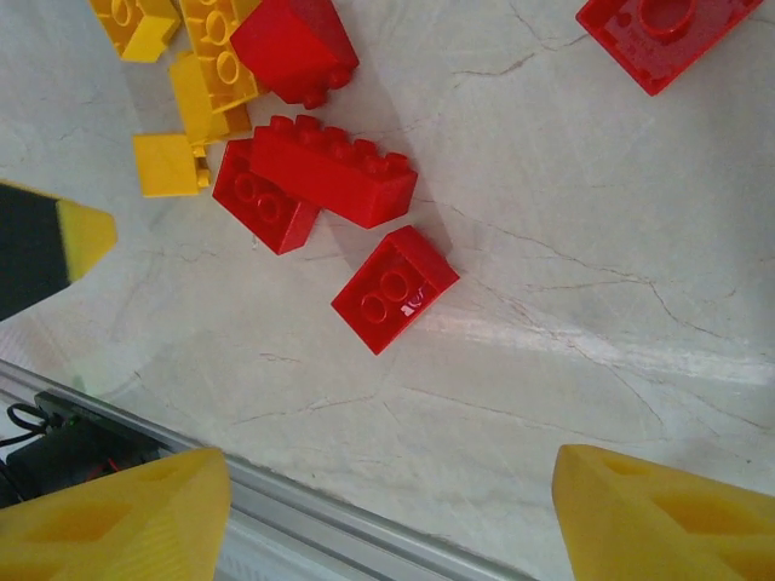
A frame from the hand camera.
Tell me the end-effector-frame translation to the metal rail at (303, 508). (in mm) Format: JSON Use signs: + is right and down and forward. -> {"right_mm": -56, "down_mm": 203, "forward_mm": 156}
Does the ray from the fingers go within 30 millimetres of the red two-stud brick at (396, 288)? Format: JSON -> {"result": true}
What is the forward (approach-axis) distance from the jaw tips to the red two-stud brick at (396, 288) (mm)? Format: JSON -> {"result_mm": 110}
